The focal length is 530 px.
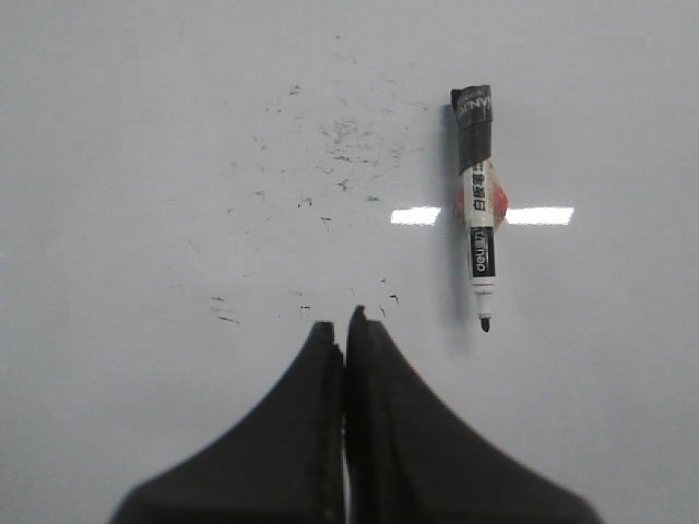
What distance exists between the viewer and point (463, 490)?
2.40 inches

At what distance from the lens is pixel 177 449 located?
0.326 metres

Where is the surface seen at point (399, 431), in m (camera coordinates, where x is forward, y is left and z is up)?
(0.075, -0.007, -0.027)

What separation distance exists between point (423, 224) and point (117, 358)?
0.664ft

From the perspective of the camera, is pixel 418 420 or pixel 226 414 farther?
pixel 226 414

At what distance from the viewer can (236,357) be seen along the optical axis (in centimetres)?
32.5

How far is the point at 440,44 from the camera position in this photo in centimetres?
33.0

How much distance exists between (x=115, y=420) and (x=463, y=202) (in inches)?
9.67

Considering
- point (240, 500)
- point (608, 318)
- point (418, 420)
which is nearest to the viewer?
point (240, 500)

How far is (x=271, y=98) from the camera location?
1.083 ft

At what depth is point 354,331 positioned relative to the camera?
120 mm

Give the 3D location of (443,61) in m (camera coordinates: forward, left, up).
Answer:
(0.330, -0.057, 0.108)

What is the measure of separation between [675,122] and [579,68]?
6.6cm

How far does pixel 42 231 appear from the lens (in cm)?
33.1

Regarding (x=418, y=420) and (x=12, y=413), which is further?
(x=12, y=413)

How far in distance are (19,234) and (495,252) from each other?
0.956 feet

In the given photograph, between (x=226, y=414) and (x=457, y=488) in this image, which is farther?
(x=226, y=414)

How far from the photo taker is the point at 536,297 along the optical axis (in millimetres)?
324

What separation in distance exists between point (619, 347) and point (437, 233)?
0.420ft

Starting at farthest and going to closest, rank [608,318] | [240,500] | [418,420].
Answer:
[608,318] → [418,420] → [240,500]

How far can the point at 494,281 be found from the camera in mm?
297

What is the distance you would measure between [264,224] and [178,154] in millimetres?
69

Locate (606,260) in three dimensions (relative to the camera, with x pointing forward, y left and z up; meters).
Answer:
(0.324, -0.154, -0.014)
